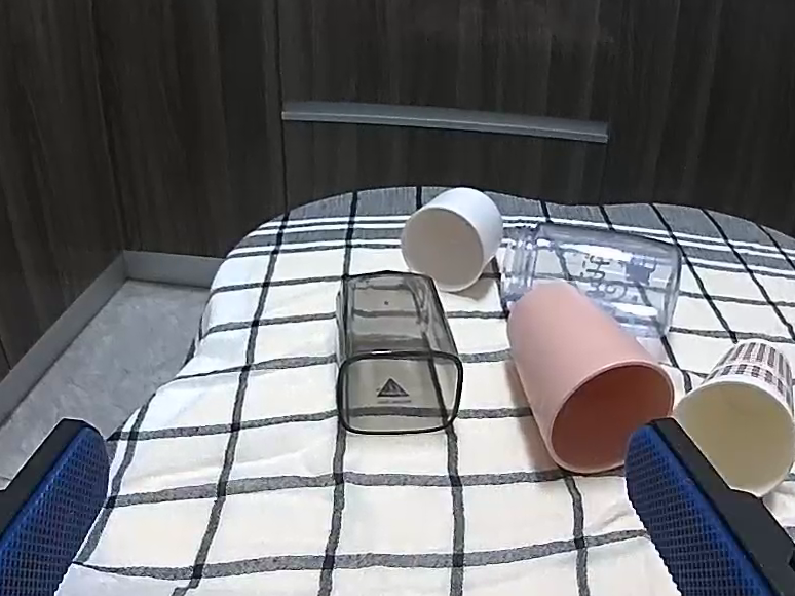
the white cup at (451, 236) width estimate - 6.5cm
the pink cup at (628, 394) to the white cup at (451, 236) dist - 19.1cm
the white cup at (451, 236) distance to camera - 46.4cm
